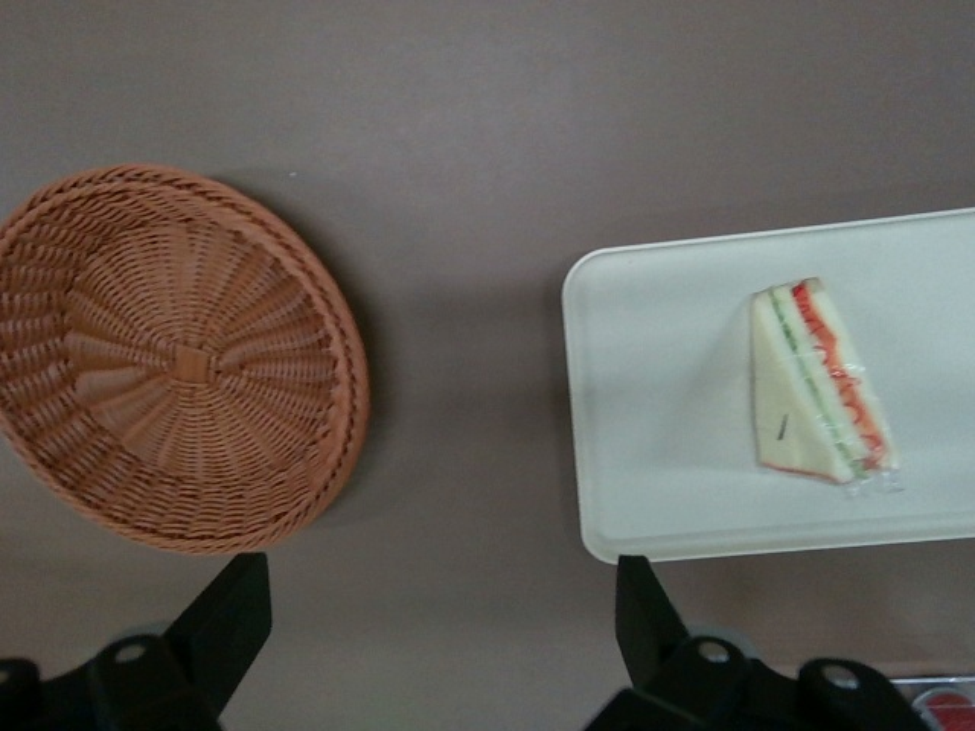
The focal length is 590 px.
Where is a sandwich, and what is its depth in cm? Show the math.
Location: (815, 381)
Opposite edges: (785, 285), (831, 481)
Apparent size = √((831 - 785)² + (481 - 285)²) = 201 px
Real size ≈ 14.3 cm
Depth = focal length · real size / apparent size = 590 · 14.3 / 201 = 42.0 cm
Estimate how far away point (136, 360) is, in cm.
46.5
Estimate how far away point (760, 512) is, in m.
0.49
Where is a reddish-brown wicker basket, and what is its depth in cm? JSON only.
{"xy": [168, 358], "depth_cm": 46.1}
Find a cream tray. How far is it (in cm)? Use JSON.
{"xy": [655, 381], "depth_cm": 45.8}
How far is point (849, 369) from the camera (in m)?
0.39
